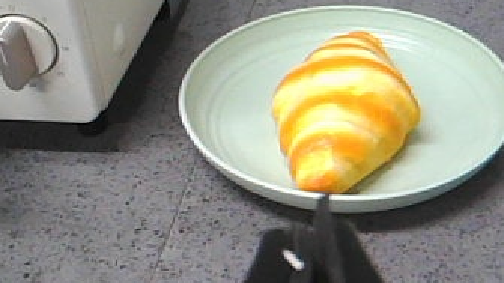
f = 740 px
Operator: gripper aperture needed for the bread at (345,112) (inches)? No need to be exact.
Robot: 3 inches
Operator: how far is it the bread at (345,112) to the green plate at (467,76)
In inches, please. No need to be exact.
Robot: 4 inches
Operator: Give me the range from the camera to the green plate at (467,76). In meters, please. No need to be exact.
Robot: 0.46 meters
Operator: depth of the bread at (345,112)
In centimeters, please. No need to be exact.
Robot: 38 centimeters
